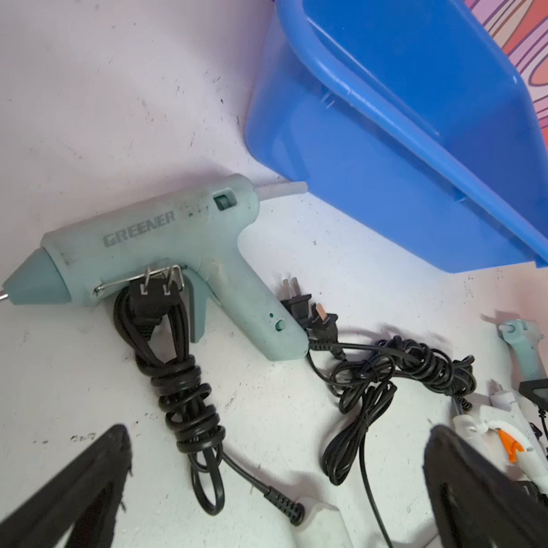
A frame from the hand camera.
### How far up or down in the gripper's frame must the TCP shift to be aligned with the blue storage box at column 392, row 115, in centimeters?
8.2 cm up.

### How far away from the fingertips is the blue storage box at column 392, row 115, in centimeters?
19.4 cm.

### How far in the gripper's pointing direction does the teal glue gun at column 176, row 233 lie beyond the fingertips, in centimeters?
11.9 cm.

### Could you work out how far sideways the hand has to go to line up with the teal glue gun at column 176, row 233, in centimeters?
6.3 cm left.

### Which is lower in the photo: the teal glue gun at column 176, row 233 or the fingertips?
The fingertips.

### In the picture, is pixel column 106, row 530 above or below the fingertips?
Below.

